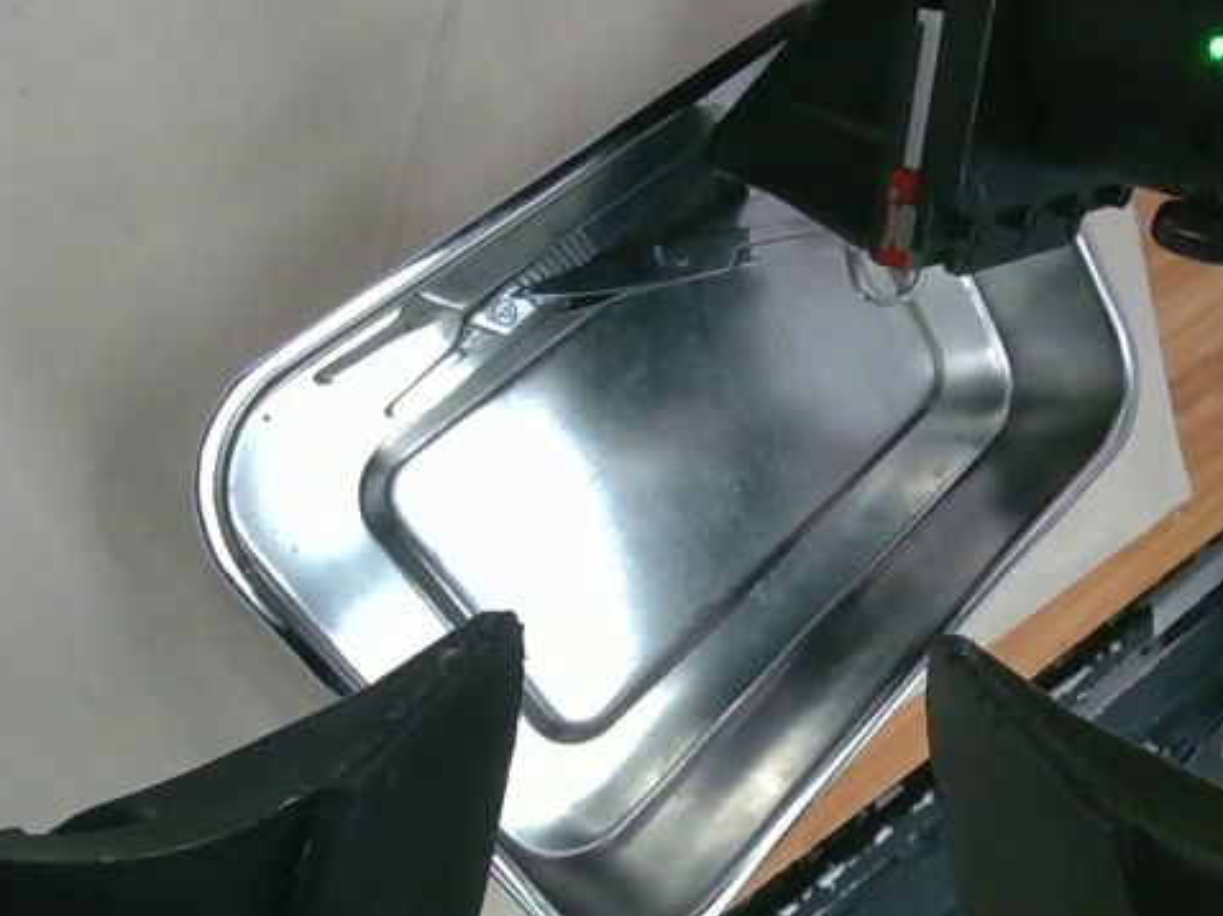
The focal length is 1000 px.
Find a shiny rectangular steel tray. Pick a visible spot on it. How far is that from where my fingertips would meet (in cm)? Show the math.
Where the fingertips would meet: at (719, 645), depth ≈ 14.9 cm
Shiny rectangular steel tray: at (740, 484), depth ≈ 28.5 cm
Forward = object depth - fingertip depth = 28.5 - 14.9 = 13.6 cm
Right of the fingertips ≈ 0.5 cm
Down from the fingertips ≈ -2.9 cm
Straight-line distance = √(forward² + right² + down²) = √(13.6² + 0.5² + (-2.9)²) = 13.9 cm
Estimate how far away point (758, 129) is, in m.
0.239
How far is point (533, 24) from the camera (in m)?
0.243
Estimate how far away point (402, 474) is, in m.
0.234
